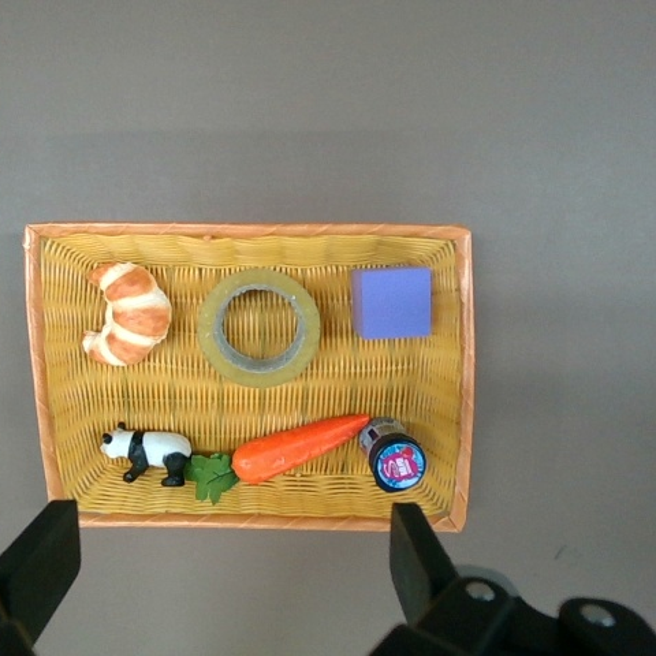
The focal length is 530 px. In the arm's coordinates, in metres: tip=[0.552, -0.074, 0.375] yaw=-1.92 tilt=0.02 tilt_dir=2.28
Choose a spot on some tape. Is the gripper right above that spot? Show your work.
Tape: at (253, 372)
Going straight down, the gripper lands at: (261, 360)
Error right in the image ≈ -0.007 m
Error up in the image ≈ -0.007 m
Image right, in the arm's axes = (cos(yaw), sin(yaw)) = (cos(-1.92), sin(-1.92)) = (-0.342, -0.940)
Image up, in the arm's axes = (-sin(yaw), cos(yaw)) = (0.940, -0.342)
Move = error right · image right + error up · image up = -0.007 · (-0.342, -0.940) + (-0.007) · (0.940, -0.342) = (-0.004, 0.009) m
New position = tip + move = (0.552, -0.074) + (-0.004, 0.009) = (0.548, -0.065) m
Length of the move = √((-0.004)² + 0.009²) = 0.010 m
Lined up (within 0.02 m)? 0.010 < 0.02, so yes
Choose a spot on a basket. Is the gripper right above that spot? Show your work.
Basket: at (414, 381)
Going straight down, the gripper lands at: (261, 360)
Error right in the image ≈ 0.152 m
Error up in the image ≈ -0.027 m
Image right, in the arm's axes = (cos(yaw), sin(yaw)) = (cos(-1.92), sin(-1.92)) = (-0.342, -0.940)
Image up, in the arm's axes = (-sin(yaw), cos(yaw)) = (0.940, -0.342)
Move = error right · image right + error up · image up = 0.152 · (-0.342, -0.940) + (-0.027) · (0.940, -0.342) = (-0.077, -0.134) m
New position = tip + move = (0.552, -0.074) + (-0.077, -0.134) = (0.475, -0.208) m
Length of the move = √((-0.077)² + (-0.134)²) = 0.155 m
Lined up (within 0.02 m)? 0.155 ≥ 0.02, so no
